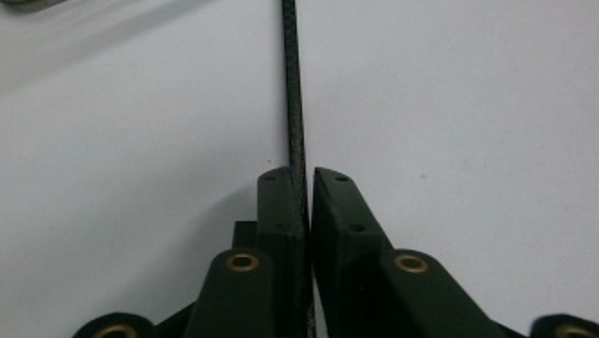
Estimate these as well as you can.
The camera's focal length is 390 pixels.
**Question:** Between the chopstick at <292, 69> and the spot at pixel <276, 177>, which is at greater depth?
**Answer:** chopstick at <292, 69>

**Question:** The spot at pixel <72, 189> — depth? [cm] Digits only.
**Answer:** 11.1

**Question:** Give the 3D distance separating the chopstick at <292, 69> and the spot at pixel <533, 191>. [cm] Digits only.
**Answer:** 9.0

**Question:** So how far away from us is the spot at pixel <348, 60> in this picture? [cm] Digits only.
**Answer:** 14.9

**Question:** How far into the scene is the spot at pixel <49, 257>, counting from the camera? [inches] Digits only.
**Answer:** 4.0

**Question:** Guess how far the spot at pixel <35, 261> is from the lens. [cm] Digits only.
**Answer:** 10.1

